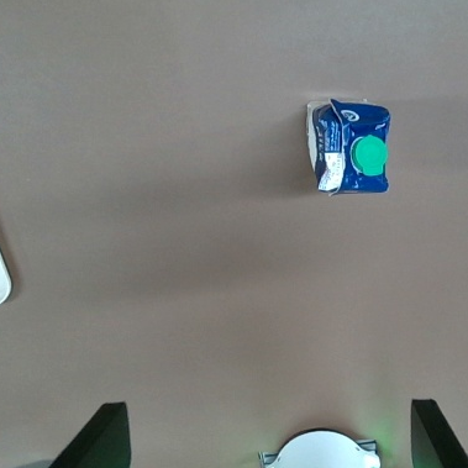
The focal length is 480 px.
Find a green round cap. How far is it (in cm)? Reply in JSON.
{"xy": [368, 151], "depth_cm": 42.0}
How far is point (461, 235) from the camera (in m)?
0.65
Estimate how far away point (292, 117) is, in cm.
60.4
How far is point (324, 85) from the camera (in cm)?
59.3
